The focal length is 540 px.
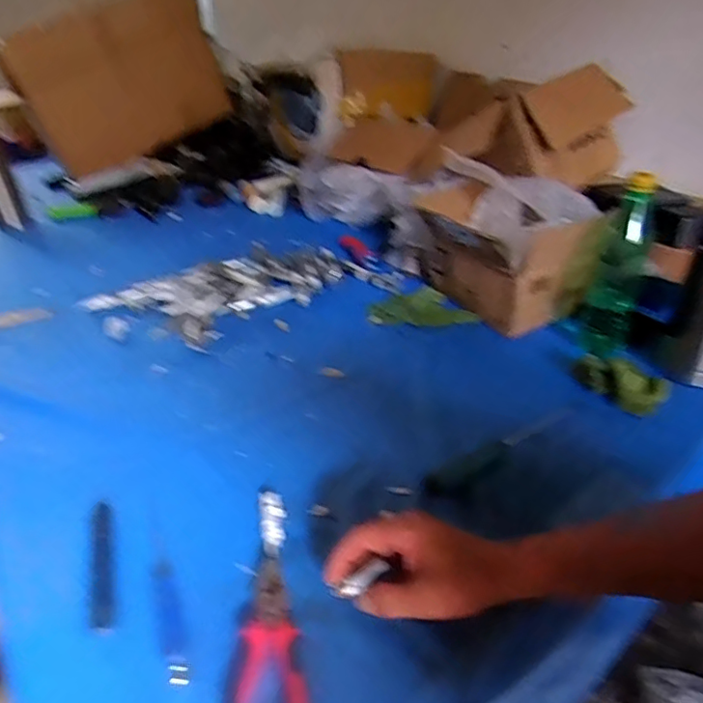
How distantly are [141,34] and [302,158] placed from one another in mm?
500

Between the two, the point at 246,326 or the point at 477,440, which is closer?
the point at 477,440

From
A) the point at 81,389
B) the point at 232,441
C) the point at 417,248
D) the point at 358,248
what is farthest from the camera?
the point at 358,248

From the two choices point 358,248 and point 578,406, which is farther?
point 358,248

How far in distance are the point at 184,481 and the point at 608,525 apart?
416 mm

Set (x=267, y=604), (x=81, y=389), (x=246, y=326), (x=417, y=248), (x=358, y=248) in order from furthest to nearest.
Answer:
(x=358, y=248)
(x=417, y=248)
(x=246, y=326)
(x=81, y=389)
(x=267, y=604)

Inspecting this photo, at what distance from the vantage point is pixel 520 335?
30.13 inches

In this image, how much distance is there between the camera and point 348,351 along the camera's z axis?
752mm

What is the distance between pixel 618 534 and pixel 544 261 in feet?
1.366

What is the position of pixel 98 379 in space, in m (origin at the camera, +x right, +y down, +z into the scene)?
(-0.347, 0.038, 0.740)

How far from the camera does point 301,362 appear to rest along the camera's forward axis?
746 mm

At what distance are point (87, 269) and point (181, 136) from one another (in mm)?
633

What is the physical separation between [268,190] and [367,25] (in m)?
0.698

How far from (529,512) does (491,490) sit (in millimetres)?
41

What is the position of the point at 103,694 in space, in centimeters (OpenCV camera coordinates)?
(-18.3, 25.3, 39.9)

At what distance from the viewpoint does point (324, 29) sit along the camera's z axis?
5.413 ft

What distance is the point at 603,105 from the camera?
0.879 m

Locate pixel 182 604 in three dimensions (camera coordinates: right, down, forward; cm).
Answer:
(-14.1, 21.2, 45.3)

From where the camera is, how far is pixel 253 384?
28.34 inches

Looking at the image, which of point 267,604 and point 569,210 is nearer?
point 267,604

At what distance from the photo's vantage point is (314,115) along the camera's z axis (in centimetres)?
127.8

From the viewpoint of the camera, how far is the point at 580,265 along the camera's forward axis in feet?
2.402

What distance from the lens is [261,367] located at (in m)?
0.744
